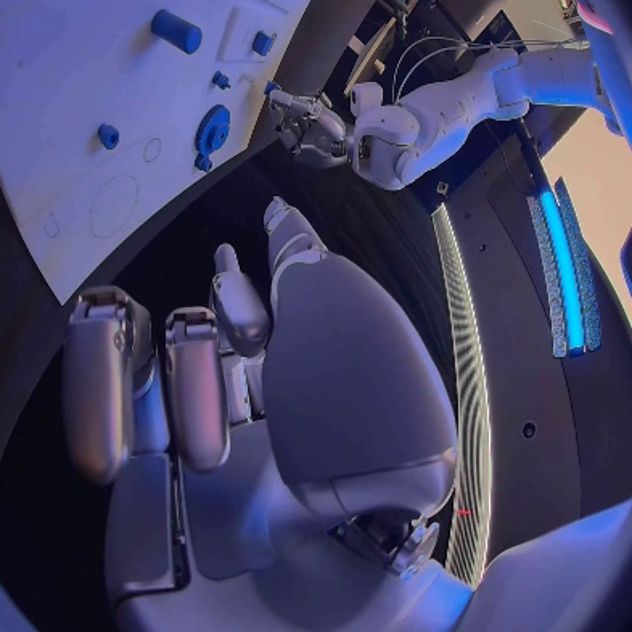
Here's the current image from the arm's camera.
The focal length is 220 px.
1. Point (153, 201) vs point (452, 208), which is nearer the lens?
Point (153, 201) and point (452, 208) differ in depth, and the closer of them is point (153, 201).
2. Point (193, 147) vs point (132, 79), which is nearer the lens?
Point (193, 147) and point (132, 79) differ in depth, and the closer of them is point (132, 79).
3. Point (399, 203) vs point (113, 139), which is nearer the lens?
Point (399, 203) and point (113, 139) differ in depth, and the closer of them is point (113, 139).
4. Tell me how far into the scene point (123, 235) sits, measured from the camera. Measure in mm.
The estimated depth of point (123, 235) from the camera is 181 mm.
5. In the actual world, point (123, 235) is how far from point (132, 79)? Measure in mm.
The distance from point (123, 235) to point (132, 79) is 152 mm.
